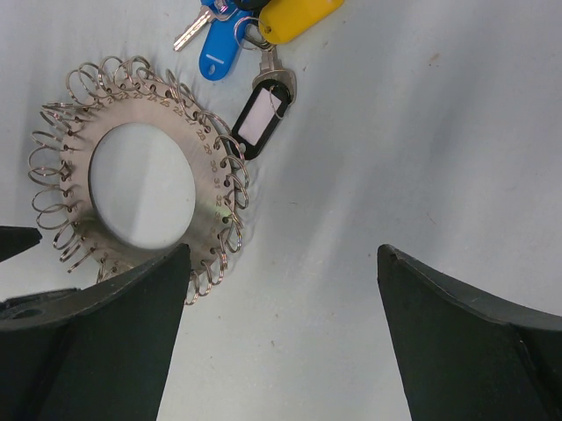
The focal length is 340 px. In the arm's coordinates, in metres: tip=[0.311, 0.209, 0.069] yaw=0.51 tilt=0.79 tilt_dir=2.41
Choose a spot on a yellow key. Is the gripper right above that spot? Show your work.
Yellow key: pixel (285, 17)
Spot straight below the gripper: (311, 228)
Gap right in the picture ≈ -0.011 m
Gap up in the picture ≈ 0.112 m
Picture right, in the arm's axes = (cos(yaw), sin(yaw)) = (cos(0.51), sin(0.51)) = (0.873, 0.488)
Picture up, in the arm's axes = (-sin(yaw), cos(yaw)) = (-0.488, 0.873)
Move = gap right * picture right + gap up * picture up = -0.011 * (0.873, 0.488) + 0.112 * (-0.488, 0.873) = (-0.064, 0.092) m
Target = tip + move = (0.311, 0.209) + (-0.064, 0.092) = (0.247, 0.301) m
Distance to move = sqrt((-0.064)^2 + 0.092^2) = 0.112 m
Lined up (within 0.02 m)? 0.112 >= 0.02, so no
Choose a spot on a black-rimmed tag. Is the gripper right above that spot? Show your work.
Black-rimmed tag: pixel (258, 120)
Spot straight below the gripper: (311, 228)
Gap right in the picture ≈ -0.031 m
Gap up in the picture ≈ 0.062 m
Picture right, in the arm's axes = (cos(yaw), sin(yaw)) = (cos(0.51), sin(0.51)) = (0.873, 0.488)
Picture up, in the arm's axes = (-sin(yaw), cos(yaw)) = (-0.488, 0.873)
Move = gap right * picture right + gap up * picture up = -0.031 * (0.873, 0.488) + 0.062 * (-0.488, 0.873) = (-0.057, 0.039) m
Target = tip + move = (0.311, 0.209) + (-0.057, 0.039) = (0.254, 0.248) m
Distance to move = sqrt((-0.057)^2 + 0.039^2) = 0.069 m
Lined up (within 0.02 m)? 0.069 >= 0.02, so no
